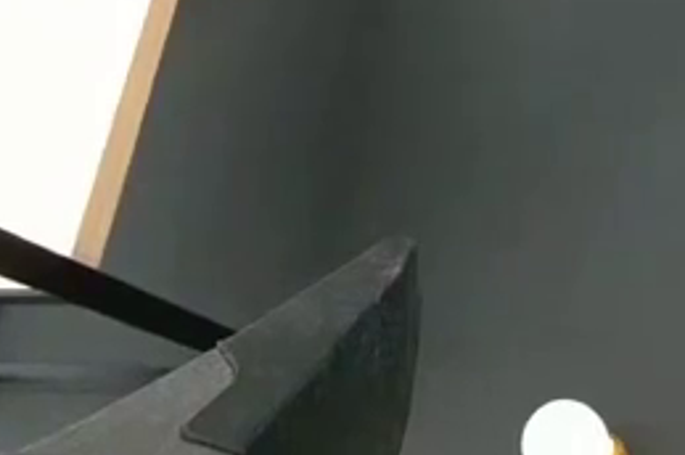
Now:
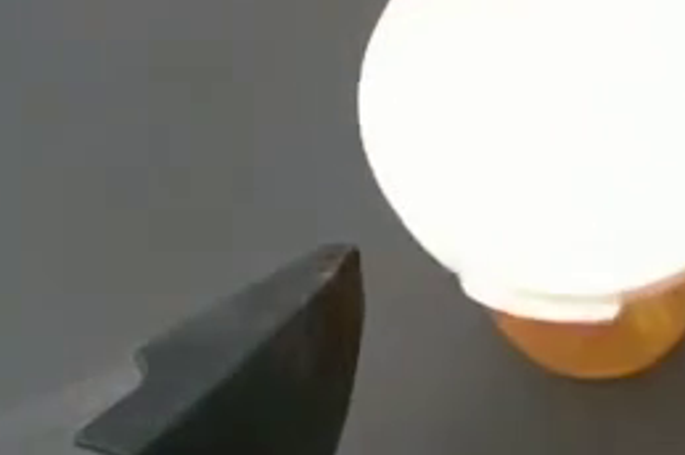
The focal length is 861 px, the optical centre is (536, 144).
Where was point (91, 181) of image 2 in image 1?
out of view
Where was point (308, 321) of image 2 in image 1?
on the gripper
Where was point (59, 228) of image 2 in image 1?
out of view
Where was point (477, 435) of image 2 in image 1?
out of view
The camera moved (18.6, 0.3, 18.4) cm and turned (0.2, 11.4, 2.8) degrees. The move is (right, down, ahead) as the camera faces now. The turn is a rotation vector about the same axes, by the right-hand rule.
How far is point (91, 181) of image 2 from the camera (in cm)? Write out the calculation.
Match in image 1: out of view, so can't triangulate
Depth ≈ 17.1 cm
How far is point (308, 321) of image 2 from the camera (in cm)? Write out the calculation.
Match in image 1: it moves with the camera, so can't triangulate
Depth ≈ 8.8 cm
